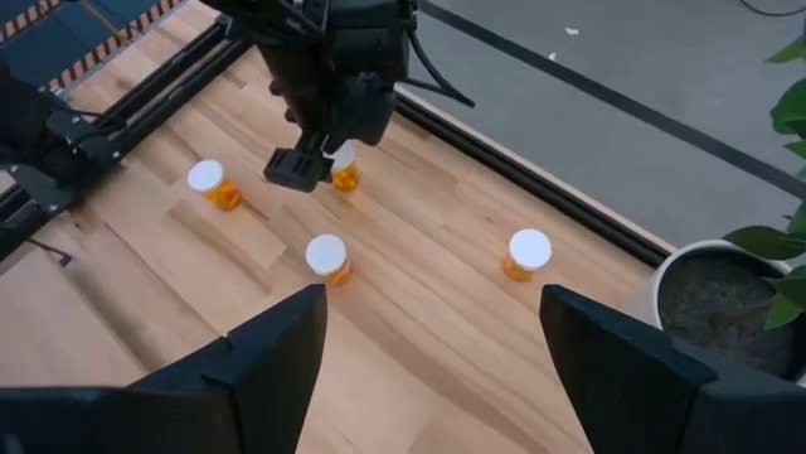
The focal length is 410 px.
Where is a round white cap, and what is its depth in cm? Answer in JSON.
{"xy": [205, 175], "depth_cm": 51.1}
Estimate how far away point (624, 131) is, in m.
1.549
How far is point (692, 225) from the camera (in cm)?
138.3
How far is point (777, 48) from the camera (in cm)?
165.5
